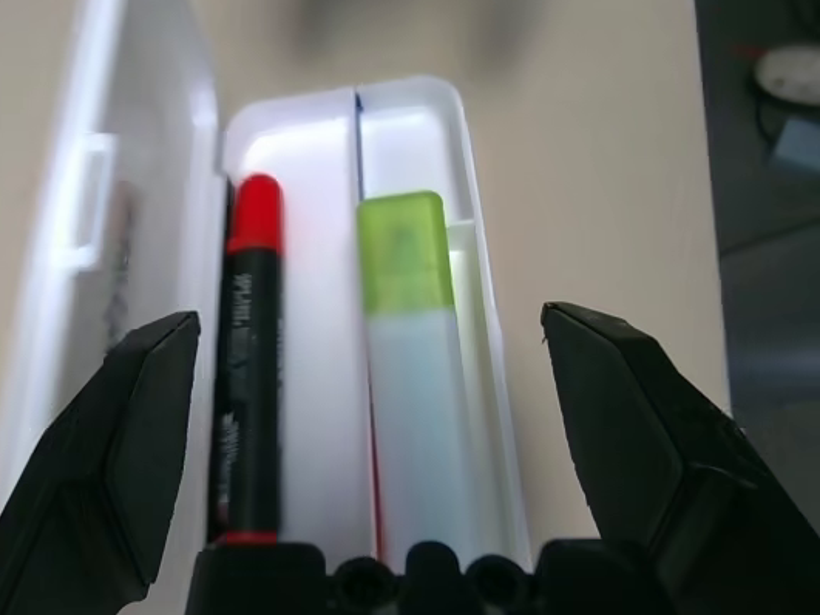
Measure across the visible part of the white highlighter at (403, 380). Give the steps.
Real span ≈ 2.6 cm
Edges: (370, 383), (464, 375)
Apparent span = √((464 - 370)² + (383 - 375)²) = 94 px
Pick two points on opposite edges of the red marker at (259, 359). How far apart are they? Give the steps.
Real span ≈ 1.5 cm
Edges: (229, 359), (278, 359)
Apparent span = 278 - 229 = 49 px
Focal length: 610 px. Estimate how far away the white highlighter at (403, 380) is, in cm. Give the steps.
Depth = focal length · real span / apparent span = 610 · 2.6 / 94 = 16.9 cm
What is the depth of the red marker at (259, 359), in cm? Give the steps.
Depth = focal length · real span / apparent span = 610 · 1.5 / 49 = 18.7 cm
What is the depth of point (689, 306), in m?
0.178
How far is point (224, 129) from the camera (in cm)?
24.4
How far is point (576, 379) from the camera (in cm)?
10.7
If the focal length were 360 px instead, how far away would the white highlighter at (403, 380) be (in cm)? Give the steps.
Depth = focal length · real span / apparent span = 360 · 2.6 / 94 = 10.0 cm
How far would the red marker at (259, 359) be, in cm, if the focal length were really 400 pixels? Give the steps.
Depth = focal length · real span / apparent span = 400 · 1.5 / 49 = 12.2 cm
